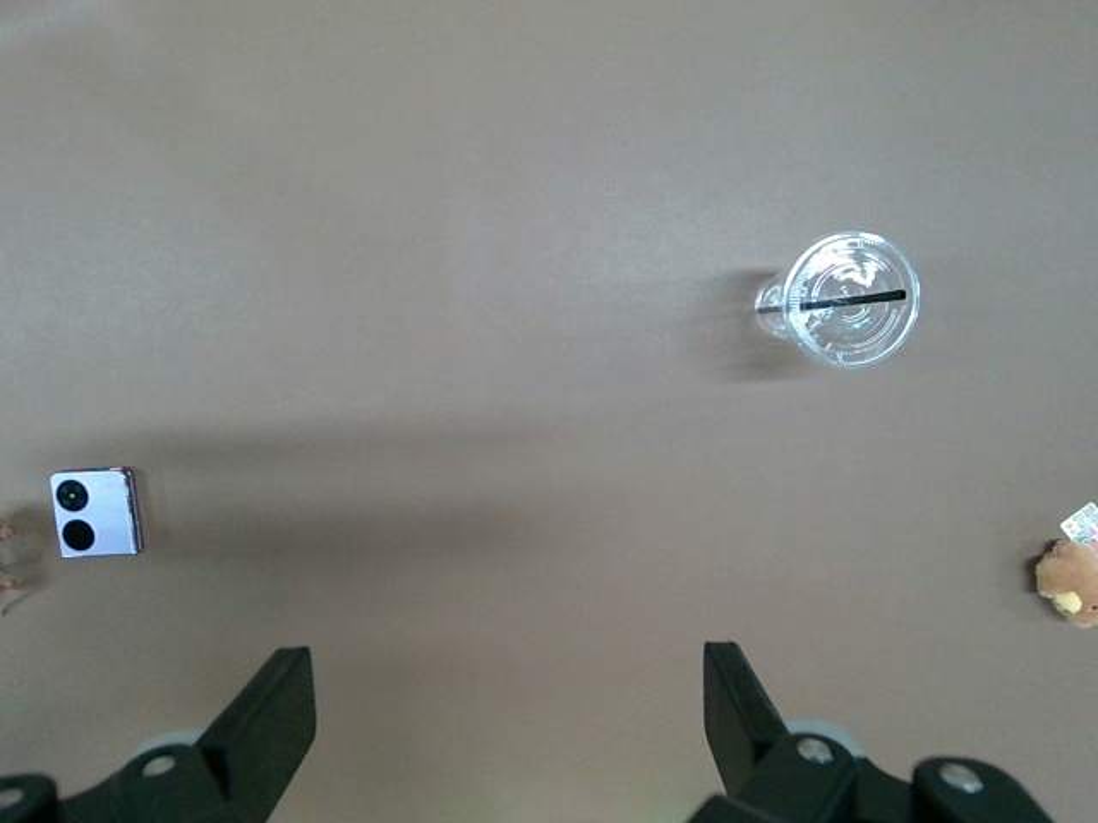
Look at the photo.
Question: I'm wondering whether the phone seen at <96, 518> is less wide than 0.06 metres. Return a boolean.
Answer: False

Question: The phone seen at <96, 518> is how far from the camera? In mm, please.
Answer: 640

